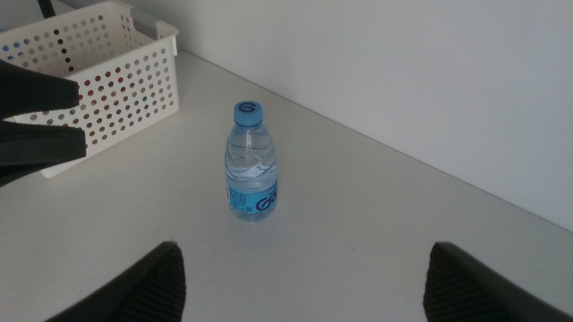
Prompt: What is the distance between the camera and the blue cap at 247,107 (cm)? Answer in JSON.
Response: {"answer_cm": 45.2}

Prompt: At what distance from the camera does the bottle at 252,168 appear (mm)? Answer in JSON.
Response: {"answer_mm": 469}

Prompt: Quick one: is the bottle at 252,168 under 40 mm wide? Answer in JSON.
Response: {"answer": false}

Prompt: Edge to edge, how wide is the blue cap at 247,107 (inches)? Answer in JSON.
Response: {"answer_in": 1.2}

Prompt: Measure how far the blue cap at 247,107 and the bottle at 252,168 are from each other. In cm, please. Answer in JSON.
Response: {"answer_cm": 7.1}

